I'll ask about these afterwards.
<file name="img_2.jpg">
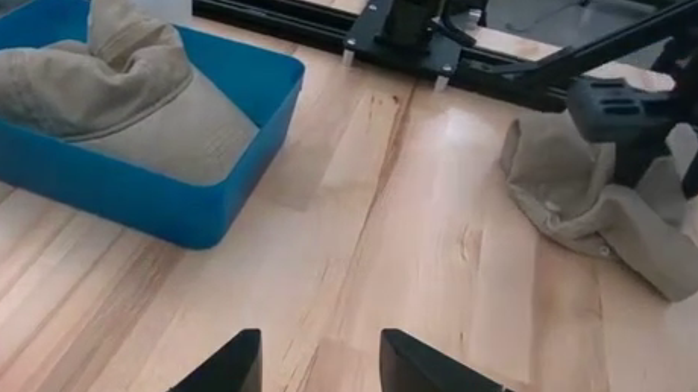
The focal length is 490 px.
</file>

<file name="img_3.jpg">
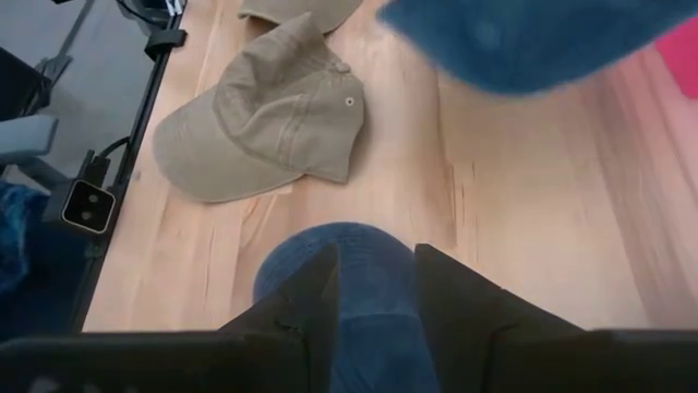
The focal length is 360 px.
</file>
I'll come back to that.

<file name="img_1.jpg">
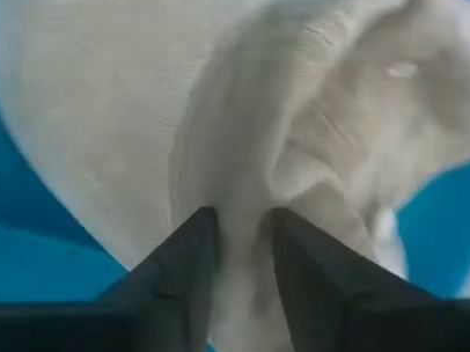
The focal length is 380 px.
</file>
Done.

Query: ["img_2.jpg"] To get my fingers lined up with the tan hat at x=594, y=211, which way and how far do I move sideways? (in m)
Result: right by 0.231
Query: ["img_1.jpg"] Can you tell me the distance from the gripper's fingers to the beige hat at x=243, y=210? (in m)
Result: 0.008
